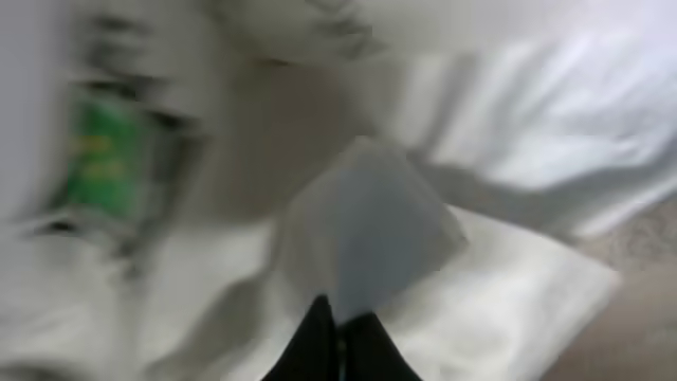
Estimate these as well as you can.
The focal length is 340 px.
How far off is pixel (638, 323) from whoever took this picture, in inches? 5.2 in
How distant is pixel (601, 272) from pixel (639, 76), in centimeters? 6.8 cm
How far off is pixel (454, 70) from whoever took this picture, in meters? 0.105 m
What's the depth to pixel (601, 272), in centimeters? 12.5 cm
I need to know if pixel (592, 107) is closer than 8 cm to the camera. no
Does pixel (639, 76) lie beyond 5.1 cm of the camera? yes
